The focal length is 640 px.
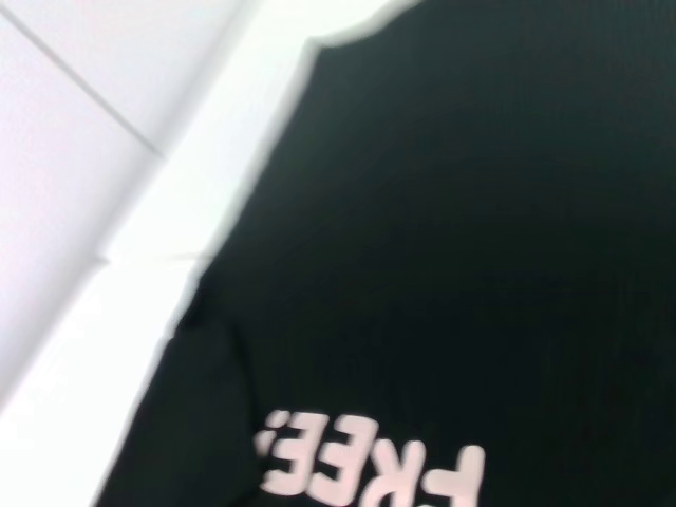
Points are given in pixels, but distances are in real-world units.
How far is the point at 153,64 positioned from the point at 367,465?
2.312 feet

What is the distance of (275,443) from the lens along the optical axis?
427 millimetres

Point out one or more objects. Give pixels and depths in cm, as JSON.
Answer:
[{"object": "shirt", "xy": [475, 265], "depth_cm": 41.4}]

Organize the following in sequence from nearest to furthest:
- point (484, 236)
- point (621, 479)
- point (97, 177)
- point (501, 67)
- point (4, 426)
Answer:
point (621, 479), point (484, 236), point (501, 67), point (4, 426), point (97, 177)

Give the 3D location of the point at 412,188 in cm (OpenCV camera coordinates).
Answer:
(5.3, -5.3, 50.3)

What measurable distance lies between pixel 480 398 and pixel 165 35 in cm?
74.8

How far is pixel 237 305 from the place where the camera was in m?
0.548

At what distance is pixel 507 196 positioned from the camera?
0.435 meters

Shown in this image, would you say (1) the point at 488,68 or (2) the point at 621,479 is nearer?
(2) the point at 621,479

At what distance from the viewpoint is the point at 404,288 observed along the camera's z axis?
442mm

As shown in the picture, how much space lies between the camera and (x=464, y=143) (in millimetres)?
499

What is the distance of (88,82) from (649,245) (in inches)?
28.30

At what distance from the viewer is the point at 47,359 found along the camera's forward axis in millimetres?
708

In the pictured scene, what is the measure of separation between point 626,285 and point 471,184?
0.497ft

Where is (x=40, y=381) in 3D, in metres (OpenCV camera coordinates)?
(-0.322, 0.134, 0.685)

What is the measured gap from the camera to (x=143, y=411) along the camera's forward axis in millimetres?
531

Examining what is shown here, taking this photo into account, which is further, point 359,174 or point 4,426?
point 4,426

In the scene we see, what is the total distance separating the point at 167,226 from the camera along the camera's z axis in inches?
28.68
